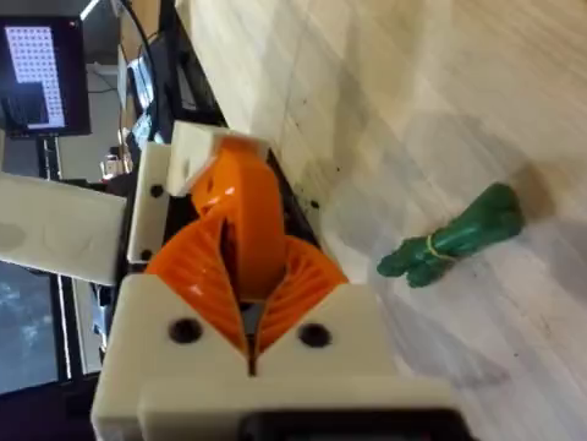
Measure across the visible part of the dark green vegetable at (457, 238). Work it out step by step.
Real size ≈ 8.9 cm
Endpoints: (398, 276), (517, 201)
Size in pixels = √((517 - 398)² + (276 - 201)²) = 141 px
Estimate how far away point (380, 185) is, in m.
0.340
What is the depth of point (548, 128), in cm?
21.9
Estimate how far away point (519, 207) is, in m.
0.238
